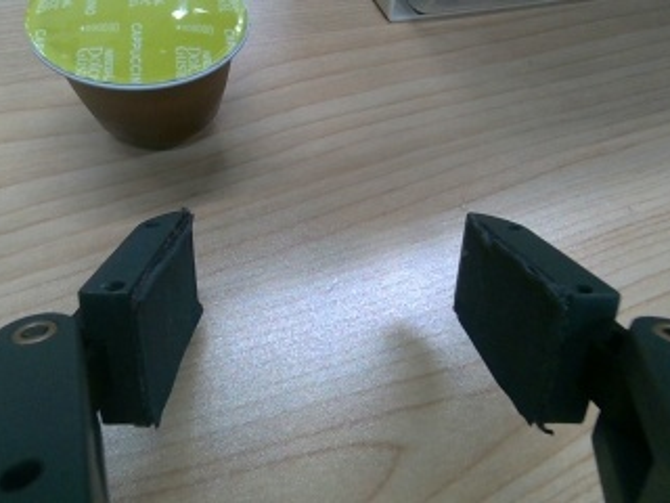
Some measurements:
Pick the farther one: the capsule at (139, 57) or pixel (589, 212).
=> Pixel (589, 212)
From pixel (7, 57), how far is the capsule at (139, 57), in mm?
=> Around 78 mm
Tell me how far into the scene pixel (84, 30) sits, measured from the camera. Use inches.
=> Around 4.0 in
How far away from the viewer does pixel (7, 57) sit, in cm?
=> Around 14.2 cm
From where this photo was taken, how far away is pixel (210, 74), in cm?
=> Around 10.5 cm
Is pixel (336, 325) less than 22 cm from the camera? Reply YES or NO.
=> YES
